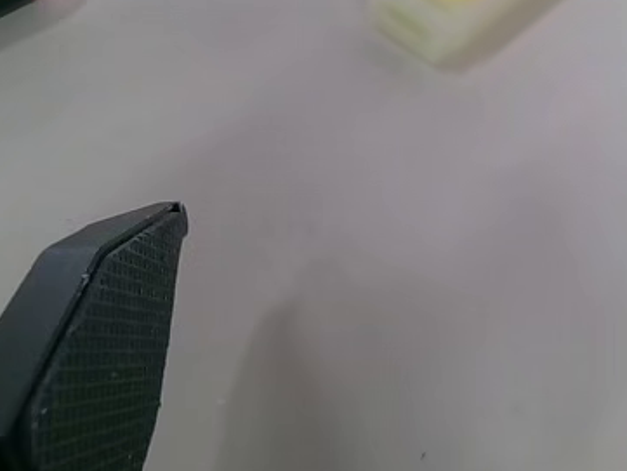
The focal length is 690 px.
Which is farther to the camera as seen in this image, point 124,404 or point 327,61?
point 327,61

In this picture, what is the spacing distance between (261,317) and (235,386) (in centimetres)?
1.3

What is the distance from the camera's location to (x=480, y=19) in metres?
0.156

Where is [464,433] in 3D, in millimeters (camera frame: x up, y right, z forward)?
(-32, 25, 113)

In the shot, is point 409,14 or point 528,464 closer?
point 528,464

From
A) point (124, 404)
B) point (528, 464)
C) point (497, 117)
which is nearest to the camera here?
point (124, 404)

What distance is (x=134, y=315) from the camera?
0.082 metres

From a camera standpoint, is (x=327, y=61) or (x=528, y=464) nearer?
(x=528, y=464)

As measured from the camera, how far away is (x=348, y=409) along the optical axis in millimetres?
114

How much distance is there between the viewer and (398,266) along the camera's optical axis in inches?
5.05

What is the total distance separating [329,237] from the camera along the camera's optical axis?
0.132 meters

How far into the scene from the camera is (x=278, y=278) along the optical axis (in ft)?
0.415

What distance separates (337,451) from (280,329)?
0.023 metres

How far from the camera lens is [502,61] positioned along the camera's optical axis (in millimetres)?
162

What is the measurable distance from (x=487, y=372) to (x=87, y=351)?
0.072 meters

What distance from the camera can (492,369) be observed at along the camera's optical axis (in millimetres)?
118

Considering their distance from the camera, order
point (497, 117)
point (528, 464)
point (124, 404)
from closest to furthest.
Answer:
point (124, 404), point (528, 464), point (497, 117)

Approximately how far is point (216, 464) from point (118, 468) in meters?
0.035

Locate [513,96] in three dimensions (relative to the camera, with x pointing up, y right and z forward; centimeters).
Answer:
(3.3, 4.7, 15.6)

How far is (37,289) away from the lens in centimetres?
7.1

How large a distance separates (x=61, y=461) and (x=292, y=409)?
55mm

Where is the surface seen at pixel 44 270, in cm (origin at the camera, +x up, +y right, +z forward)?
(-0.4, -2.8, 7.4)

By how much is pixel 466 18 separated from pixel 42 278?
0.115 meters
